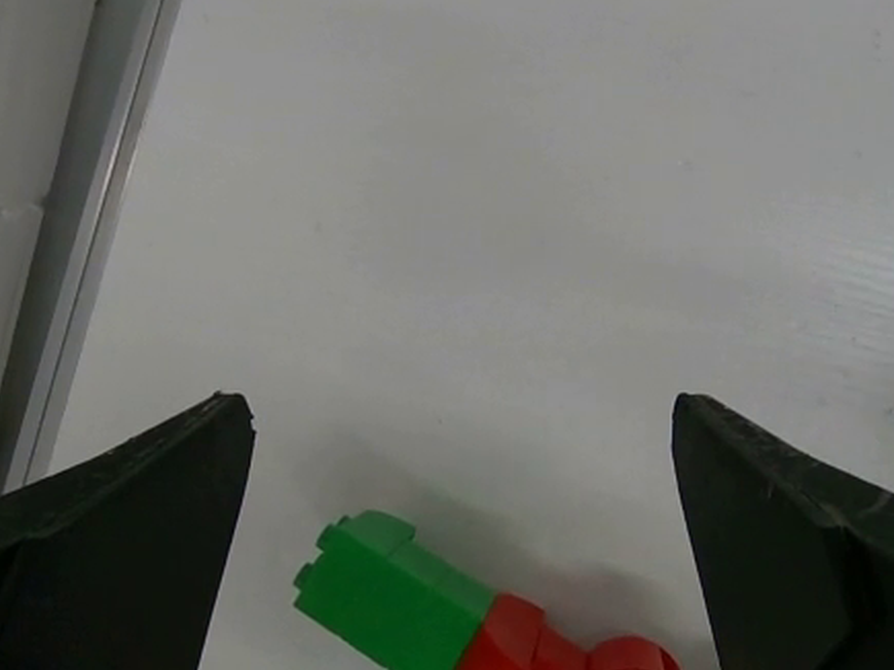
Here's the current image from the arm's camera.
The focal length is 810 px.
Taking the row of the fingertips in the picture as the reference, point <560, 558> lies below it.
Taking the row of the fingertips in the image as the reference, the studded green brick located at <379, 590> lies below it.
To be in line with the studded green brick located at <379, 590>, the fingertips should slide 3 cm left.
